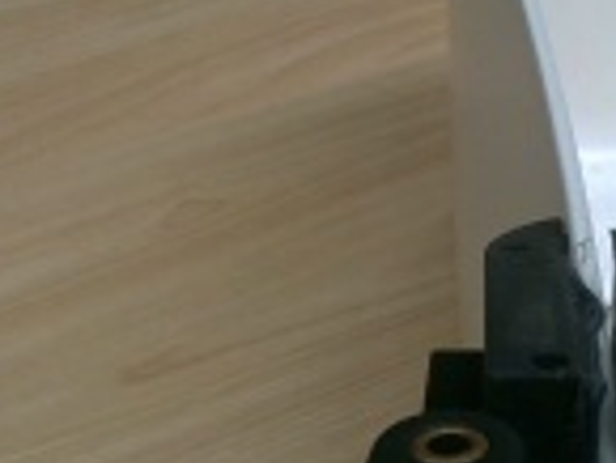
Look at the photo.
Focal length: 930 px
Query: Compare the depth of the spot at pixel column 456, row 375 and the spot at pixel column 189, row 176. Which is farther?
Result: The spot at pixel column 189, row 176 is more distant.
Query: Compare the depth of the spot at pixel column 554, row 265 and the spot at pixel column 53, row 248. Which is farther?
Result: The spot at pixel column 53, row 248 is more distant.
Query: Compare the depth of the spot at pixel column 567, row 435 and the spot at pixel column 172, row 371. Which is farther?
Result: The spot at pixel column 172, row 371 is more distant.
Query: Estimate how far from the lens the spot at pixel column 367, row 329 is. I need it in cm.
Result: Roughly 27.6 centimetres from the viewpoint.
